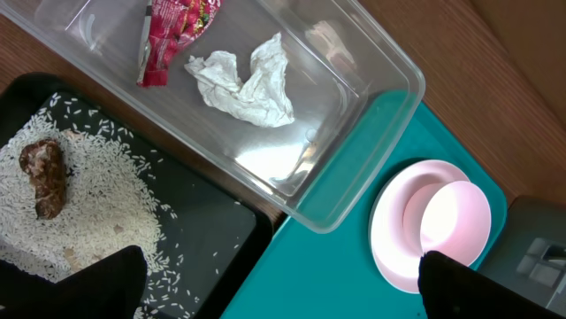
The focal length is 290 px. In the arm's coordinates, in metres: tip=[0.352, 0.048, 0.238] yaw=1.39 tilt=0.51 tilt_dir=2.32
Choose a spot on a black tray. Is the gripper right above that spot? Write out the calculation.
Black tray: at (217, 225)
Where the gripper would land: (216, 178)
Gap right in the picture ≈ 0.001 m
Gap up in the picture ≈ -0.054 m
Picture right, in the arm's axes = (cos(yaw), sin(yaw)) = (cos(1.39), sin(1.39)) = (0.180, 0.984)
Picture up, in the arm's axes = (-sin(yaw), cos(yaw)) = (-0.984, 0.180)
Move = gap right × picture right + gap up × picture up = 0.001 × (0.180, 0.984) + (-0.054) × (-0.984, 0.180) = (0.053, -0.009) m
Target = tip + move = (0.352, 0.048) + (0.053, -0.009) = (0.405, 0.039) m
Distance to move = √(0.053² + (-0.009)²) = 0.054 m
Lined up (within 0.02 m)? 0.054 ≥ 0.02, so no
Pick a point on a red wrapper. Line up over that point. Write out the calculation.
Red wrapper: at (181, 17)
Where the gripper would land: (216, 178)
Gap right in the picture ≈ -0.035 m
Gap up in the picture ≈ 0.162 m
Picture right, in the arm's axes = (cos(yaw), sin(yaw)) = (cos(1.39), sin(1.39)) = (0.180, 0.984)
Picture up, in the arm's axes = (-sin(yaw), cos(yaw)) = (-0.984, 0.180)
Move = gap right × picture right + gap up × picture up = -0.035 × (0.180, 0.984) + 0.162 × (-0.984, 0.180) = (-0.166, -0.005) m
Target = tip + move = (0.352, 0.048) + (-0.166, -0.005) = (0.186, 0.043) m
Distance to move = √((-0.166)² + (-0.005)²) = 0.166 m
Lined up before moving (within 0.02 m)? 0.166 ≥ 0.02, so no
